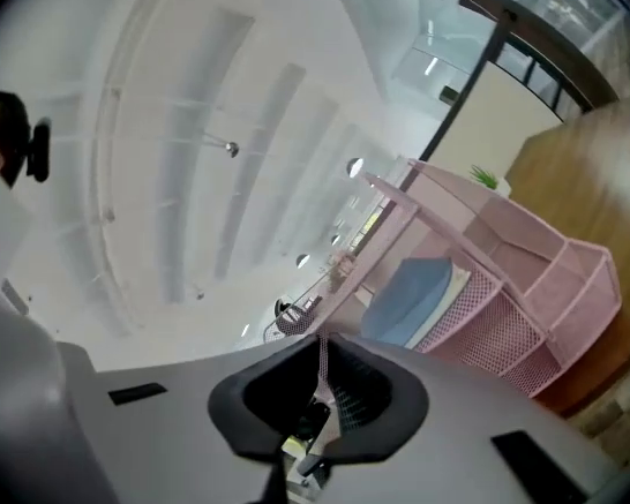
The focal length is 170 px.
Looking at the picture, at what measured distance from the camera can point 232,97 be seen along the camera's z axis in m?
1.850

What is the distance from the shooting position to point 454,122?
429mm

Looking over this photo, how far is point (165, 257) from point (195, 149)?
202.6 centimetres

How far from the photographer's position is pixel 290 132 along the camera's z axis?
3109 millimetres

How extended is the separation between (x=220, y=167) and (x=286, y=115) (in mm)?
1583

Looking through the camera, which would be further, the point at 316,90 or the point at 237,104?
the point at 316,90

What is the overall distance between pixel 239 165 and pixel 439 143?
126.01 inches

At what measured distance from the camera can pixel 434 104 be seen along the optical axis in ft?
6.420

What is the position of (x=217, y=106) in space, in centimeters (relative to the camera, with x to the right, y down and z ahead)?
(-135.9, -198.1, 179.3)

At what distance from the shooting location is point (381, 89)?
2.086m

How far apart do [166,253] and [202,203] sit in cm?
114.4

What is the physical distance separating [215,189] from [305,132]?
225.3 centimetres

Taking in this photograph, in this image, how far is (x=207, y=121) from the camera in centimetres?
183.7

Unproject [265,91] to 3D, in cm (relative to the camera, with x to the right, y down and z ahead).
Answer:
(-81.3, -256.7, 214.8)

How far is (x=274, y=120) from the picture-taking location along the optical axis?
8.804 ft

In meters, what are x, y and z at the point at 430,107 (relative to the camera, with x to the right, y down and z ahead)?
(1.884, -2.369, 2.008)

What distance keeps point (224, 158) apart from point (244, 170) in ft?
1.647

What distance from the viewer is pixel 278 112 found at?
2.620 meters

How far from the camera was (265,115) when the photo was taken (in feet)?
8.213
